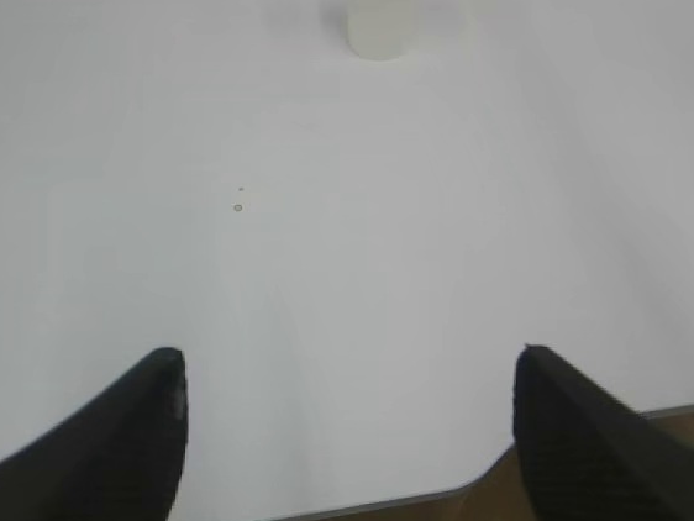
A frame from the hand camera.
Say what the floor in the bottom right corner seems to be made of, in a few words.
Possibly wood, judging by its brown colour
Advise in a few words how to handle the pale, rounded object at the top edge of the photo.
Grip it gently by the sides
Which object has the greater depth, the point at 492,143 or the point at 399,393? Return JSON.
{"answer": "point at 492,143"}
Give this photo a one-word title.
Emptiness
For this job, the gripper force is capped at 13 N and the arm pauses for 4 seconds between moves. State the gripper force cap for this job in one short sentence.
The gripper force is capped at 13 N.
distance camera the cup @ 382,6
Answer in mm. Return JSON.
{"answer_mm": 487}
